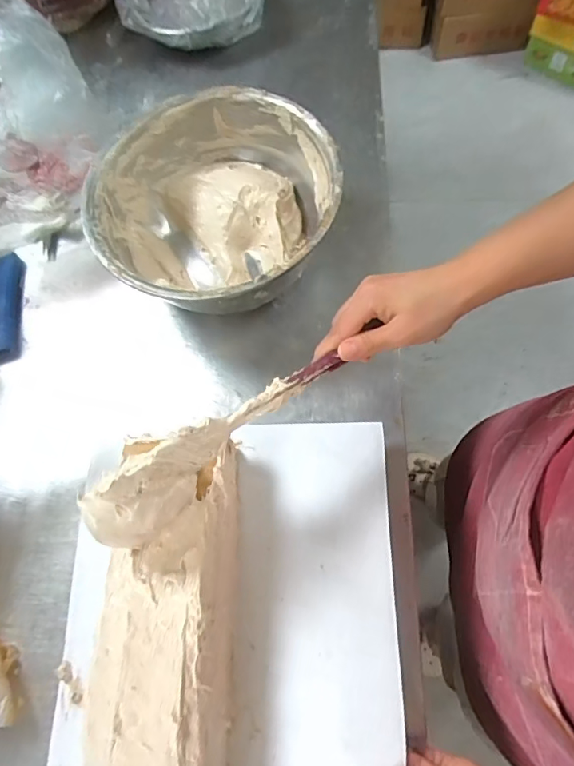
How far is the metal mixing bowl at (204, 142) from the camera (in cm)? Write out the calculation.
Edges: (81, 196), (342, 196)
Real size: about 28.9 cm
Size in pixels = 342 - 81 = 261 px
Focal length: about 510 px
Depth = focal length * real size / size in pixels = 510 * 28.9 / 261 = 56.5 cm
